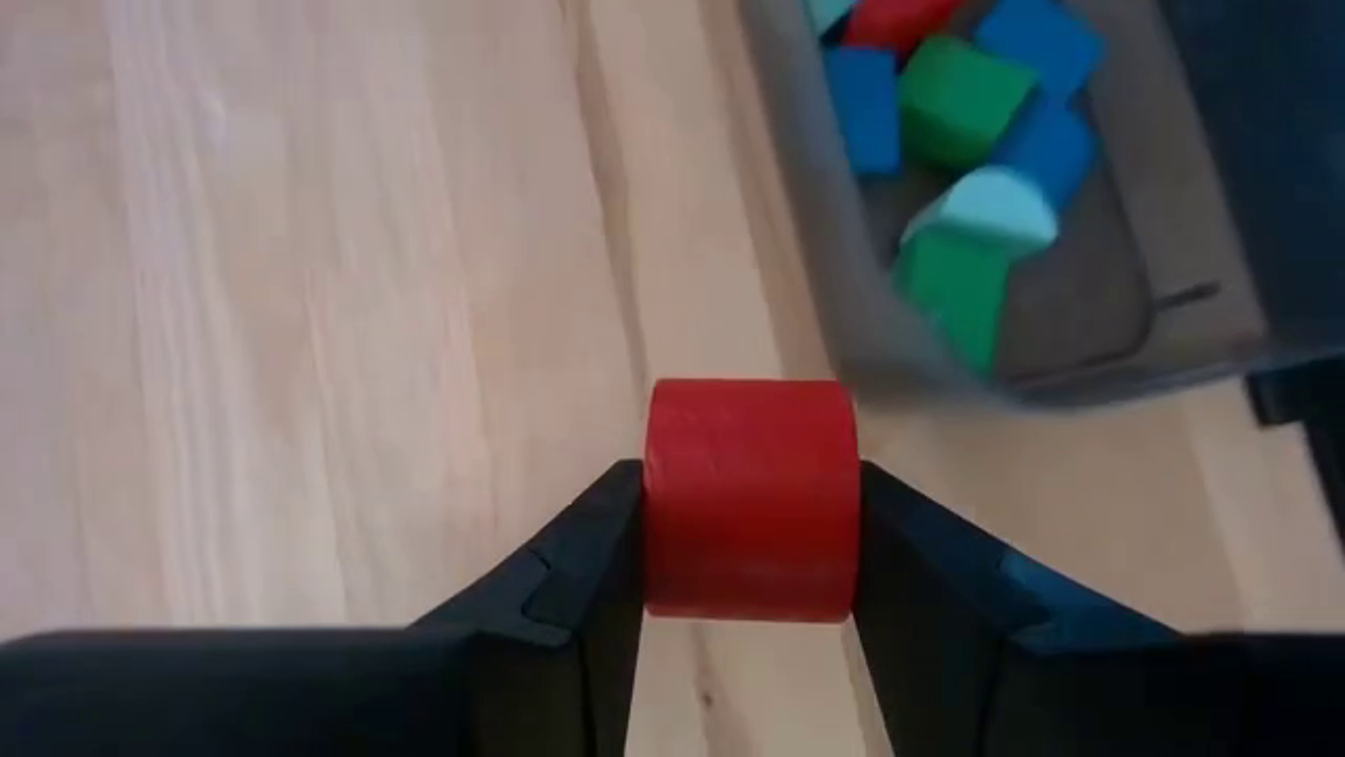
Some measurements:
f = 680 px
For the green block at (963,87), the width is 3.5 centimeters.
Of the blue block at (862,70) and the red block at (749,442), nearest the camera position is the red block.
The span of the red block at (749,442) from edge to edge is 2.9 centimeters.
